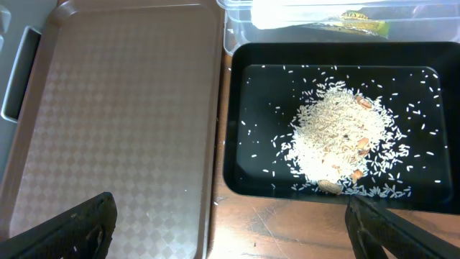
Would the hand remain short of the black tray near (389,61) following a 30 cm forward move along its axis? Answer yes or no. no
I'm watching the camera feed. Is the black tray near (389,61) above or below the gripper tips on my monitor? The black tray near (389,61) appears above the gripper tips in the 2D image.
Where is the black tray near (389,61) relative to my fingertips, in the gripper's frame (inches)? Shift 8.1 in right, 1.0 in up and 9.3 in forward.
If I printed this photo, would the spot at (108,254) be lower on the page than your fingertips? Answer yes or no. Yes.
